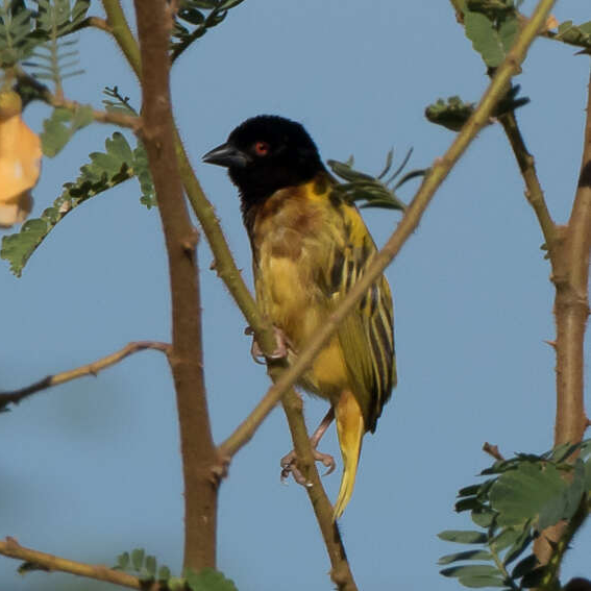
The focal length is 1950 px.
What's the camera depth reading for the spot at pixel x=351, y=344?
a. 645 mm
b. 318 mm
Answer:
a
What is the depth value of the bird seen at x=313, y=277?
a. 646 mm
b. 407 mm
c. 256 mm
d. 162 mm
Answer:
a
Is the spot at pixel x=336, y=229 nearer to the camera than the spot at pixel x=8, y=212, or the other way round?
a. the spot at pixel x=8, y=212
b. the spot at pixel x=336, y=229
Answer:
a
Give me the range from the camera to the spot at pixel x=211, y=473.
a. 995 mm
b. 348 mm
c. 588 mm
d. 206 mm
Answer:
b
